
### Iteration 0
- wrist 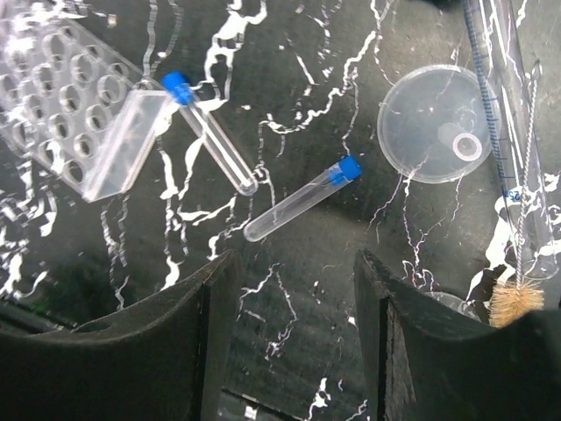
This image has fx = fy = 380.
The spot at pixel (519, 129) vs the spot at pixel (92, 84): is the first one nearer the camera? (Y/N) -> Y.

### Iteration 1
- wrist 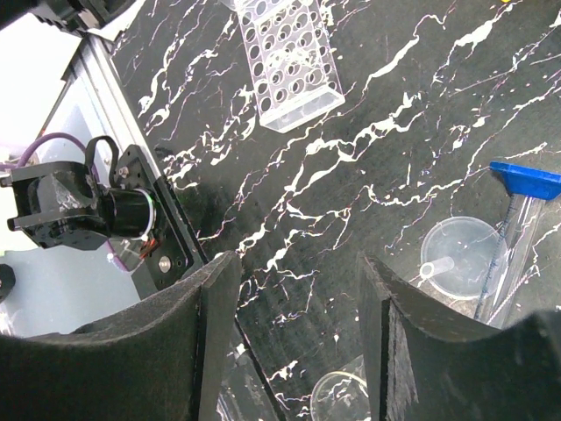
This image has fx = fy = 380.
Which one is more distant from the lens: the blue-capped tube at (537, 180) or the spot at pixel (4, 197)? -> The spot at pixel (4, 197).
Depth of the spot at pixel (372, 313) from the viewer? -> ~0.100 m.

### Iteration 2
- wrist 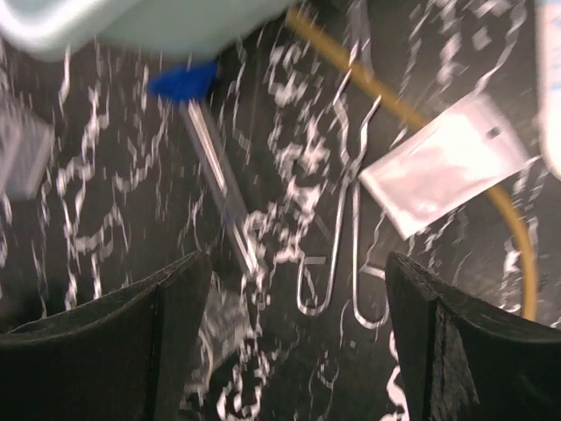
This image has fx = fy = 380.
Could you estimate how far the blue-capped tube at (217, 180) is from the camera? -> ~0.329 m.
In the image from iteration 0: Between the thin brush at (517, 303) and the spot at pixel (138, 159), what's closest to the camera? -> The thin brush at (517, 303).
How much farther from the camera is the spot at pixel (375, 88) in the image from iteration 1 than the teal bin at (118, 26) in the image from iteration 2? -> 0.130 m.
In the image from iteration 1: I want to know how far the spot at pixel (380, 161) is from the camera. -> ~0.324 m.
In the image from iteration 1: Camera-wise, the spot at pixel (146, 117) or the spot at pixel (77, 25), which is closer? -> The spot at pixel (77, 25).
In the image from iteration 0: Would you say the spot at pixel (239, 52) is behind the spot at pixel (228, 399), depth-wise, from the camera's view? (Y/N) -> N.
